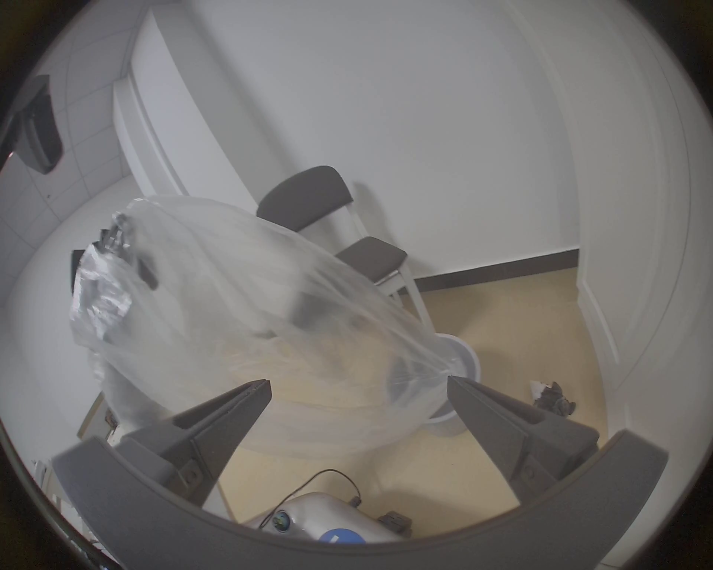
Query: Camera distance of the spot at [478, 168], in centimeters?
Result: It's 55.3 cm away.
Query: By what amount is the spot at [260, 209] deeper than the spot at [420, 436], in centimeters?
Result: 22.0 cm more distance.
Query: Give me the depth of the spot at [504, 339]. I need it in centimeters.
Result: About 56.1 cm from the camera.
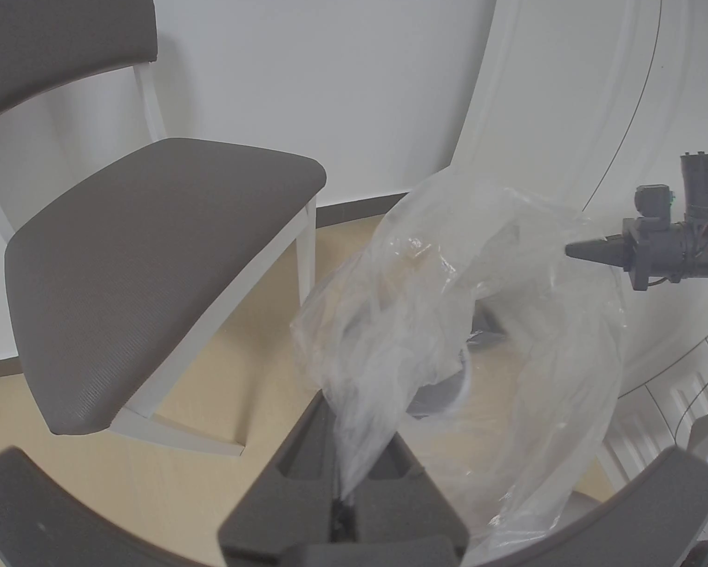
Query: Camera distance of the spot at [207, 151], in centimeters?
Result: It's 29.6 cm away.
Query: Give me the depth of the spot at [302, 50]. I need it in centimeters.
Result: About 42.0 cm from the camera.
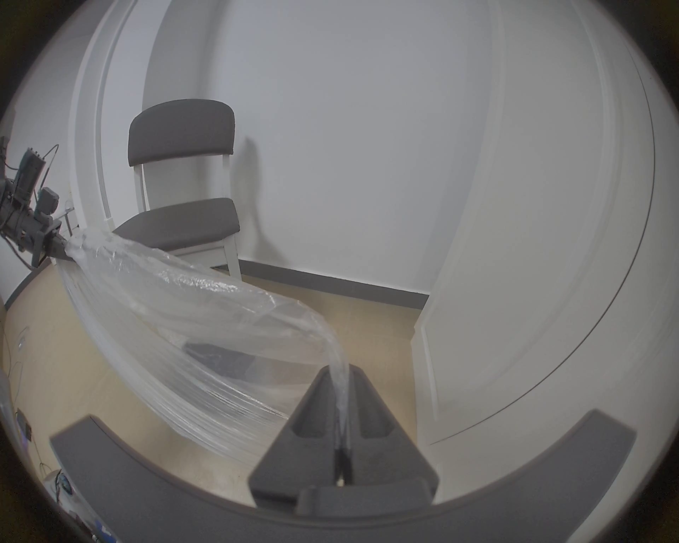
Query: Camera distance of the spot at [346, 163], in centimeters?
Result: It's 57.9 cm away.
Query: Give me the depth of the spot at [305, 278]. I need it in centimeters.
Result: About 85.7 cm from the camera.
